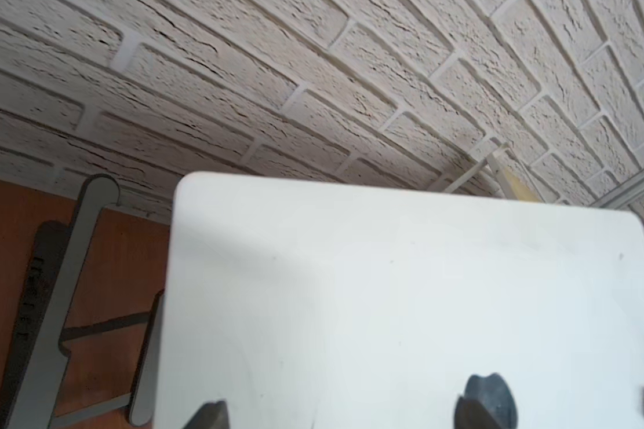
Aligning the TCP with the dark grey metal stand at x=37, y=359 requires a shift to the left.
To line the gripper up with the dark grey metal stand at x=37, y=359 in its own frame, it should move 23.8 cm left and 15.7 cm down.
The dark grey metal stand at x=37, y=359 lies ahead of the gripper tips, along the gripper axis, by 15.2 cm.
